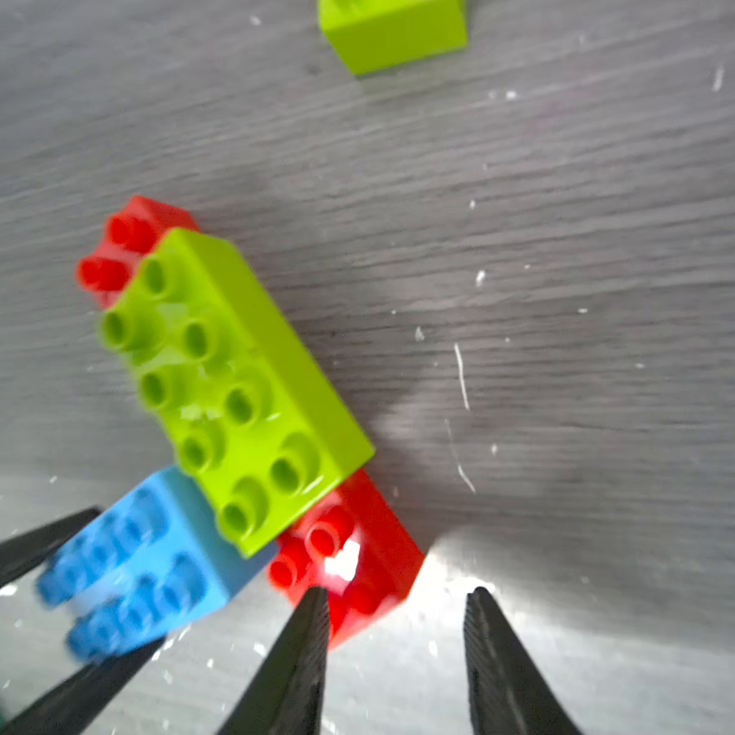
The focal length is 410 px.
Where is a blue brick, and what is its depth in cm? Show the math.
Location: (149, 570)
Endpoints: (105, 512), (191, 621)
Size in the image = √((191 - 105)² + (621 - 512)²) = 139 px
Physical size ≈ 3.3 cm
Distance from the camera = focal length × physical size / size in the image = 410 × 3.3 / 139 = 9.7 cm
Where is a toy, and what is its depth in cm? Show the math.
Location: (267, 437)
Endpoints: (141, 263), (309, 508)
Size in the image = √((309 - 141)² + (508 - 263)²) = 297 px
Physical size ≈ 6.4 cm
Distance from the camera = focal length × physical size / size in the image = 410 × 6.4 / 297 = 8.8 cm
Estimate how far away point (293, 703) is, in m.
0.059
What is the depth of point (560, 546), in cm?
10.8
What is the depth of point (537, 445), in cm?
10.8
